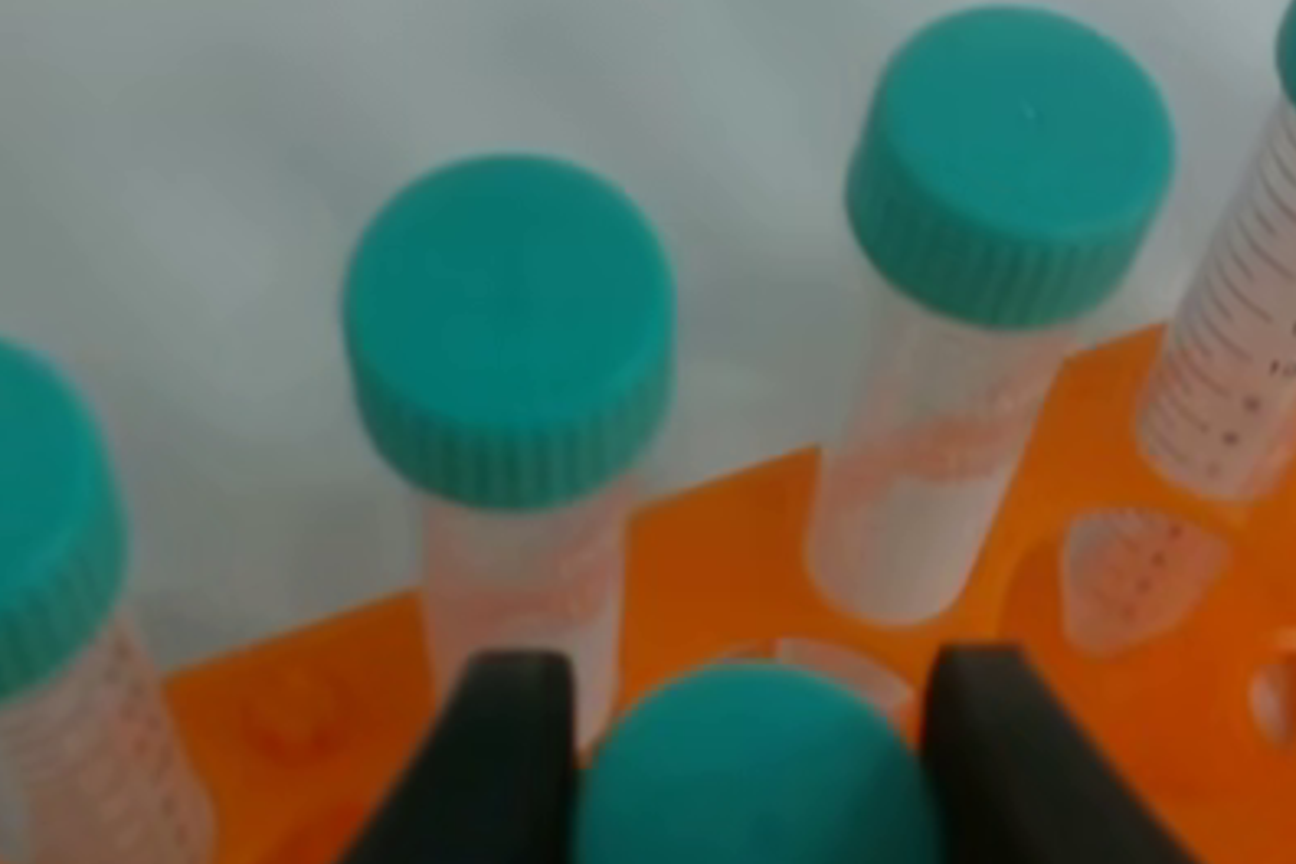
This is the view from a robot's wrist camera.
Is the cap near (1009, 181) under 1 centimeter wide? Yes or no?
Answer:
No.
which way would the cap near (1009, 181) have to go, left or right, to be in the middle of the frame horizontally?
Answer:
left
